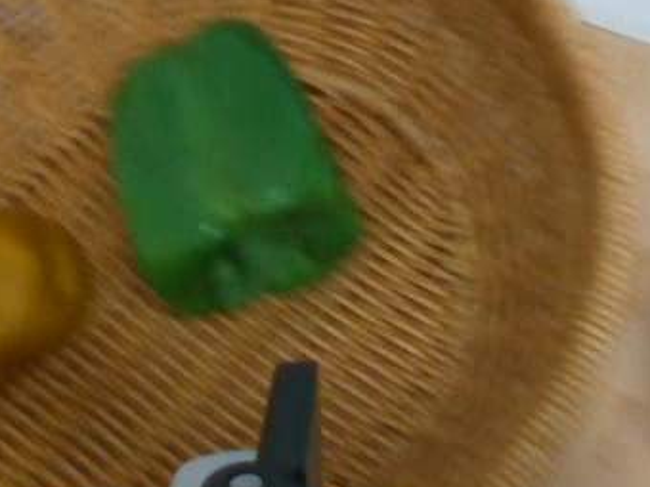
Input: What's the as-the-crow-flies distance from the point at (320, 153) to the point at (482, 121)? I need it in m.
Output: About 0.053 m, straight-line.
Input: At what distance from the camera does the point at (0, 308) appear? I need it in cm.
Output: The depth is 31.5 cm.
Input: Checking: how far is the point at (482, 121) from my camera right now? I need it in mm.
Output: Estimated at 351 mm.
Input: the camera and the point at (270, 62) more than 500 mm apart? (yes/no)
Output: No.
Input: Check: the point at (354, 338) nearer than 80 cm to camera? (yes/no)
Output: Yes.
